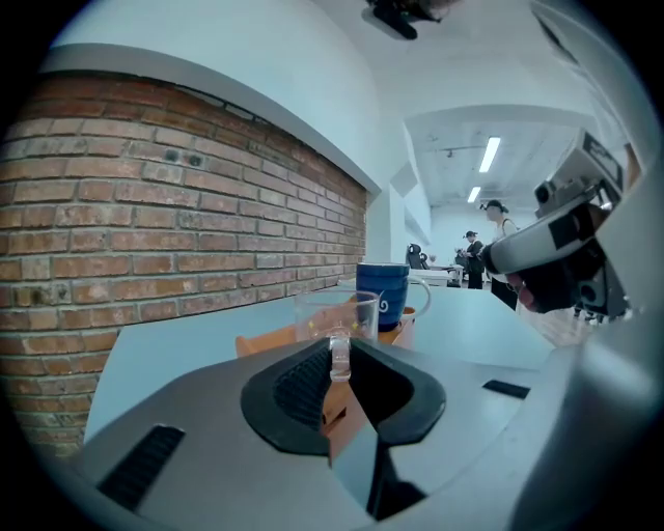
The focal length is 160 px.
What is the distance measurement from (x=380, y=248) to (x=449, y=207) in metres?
4.112

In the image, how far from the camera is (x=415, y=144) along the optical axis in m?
2.243

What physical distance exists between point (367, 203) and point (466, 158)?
10.101 feet

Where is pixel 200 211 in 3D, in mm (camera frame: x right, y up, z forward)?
(-368, 146, 339)

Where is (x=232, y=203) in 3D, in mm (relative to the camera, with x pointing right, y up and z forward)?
(-313, 185, 412)

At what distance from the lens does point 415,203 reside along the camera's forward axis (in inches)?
85.16

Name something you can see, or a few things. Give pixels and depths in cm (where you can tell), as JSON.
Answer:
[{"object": "blue mug", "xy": [383, 294], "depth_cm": 18.3}, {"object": "glass cup", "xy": [334, 312]}]

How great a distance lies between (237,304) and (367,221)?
0.989 meters

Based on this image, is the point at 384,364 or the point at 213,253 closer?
the point at 384,364

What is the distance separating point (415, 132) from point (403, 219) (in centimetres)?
201.9

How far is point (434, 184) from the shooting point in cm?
352.2

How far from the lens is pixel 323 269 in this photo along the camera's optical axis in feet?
2.510

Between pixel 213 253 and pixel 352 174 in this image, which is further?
pixel 352 174

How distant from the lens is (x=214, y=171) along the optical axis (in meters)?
0.350

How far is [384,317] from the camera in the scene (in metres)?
0.188

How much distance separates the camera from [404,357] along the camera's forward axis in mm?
75

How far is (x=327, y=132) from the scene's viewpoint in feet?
1.768
